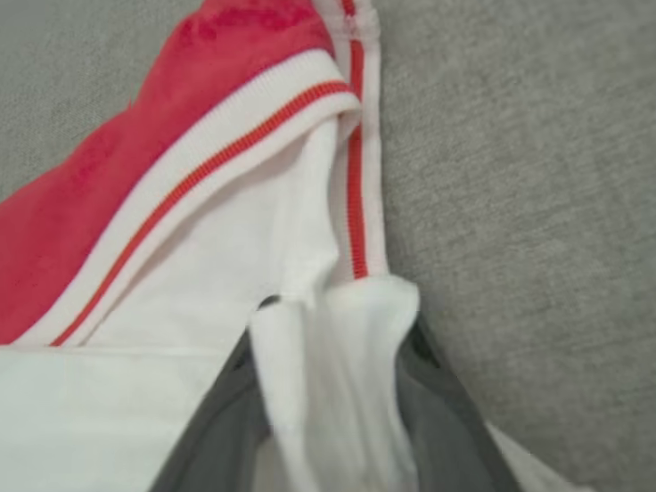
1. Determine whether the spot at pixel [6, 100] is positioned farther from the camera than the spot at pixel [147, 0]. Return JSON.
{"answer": true}
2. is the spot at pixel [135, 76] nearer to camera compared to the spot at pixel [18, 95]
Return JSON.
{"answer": true}
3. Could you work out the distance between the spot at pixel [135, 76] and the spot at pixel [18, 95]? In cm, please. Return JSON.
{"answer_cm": 8.4}
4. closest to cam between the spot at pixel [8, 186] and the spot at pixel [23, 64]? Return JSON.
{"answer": "spot at pixel [8, 186]"}
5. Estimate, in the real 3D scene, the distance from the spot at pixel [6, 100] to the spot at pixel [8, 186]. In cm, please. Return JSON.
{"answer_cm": 5.2}
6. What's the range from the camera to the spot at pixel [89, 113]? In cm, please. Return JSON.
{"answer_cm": 15.9}
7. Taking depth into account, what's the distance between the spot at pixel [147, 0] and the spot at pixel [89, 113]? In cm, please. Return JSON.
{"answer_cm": 4.6}
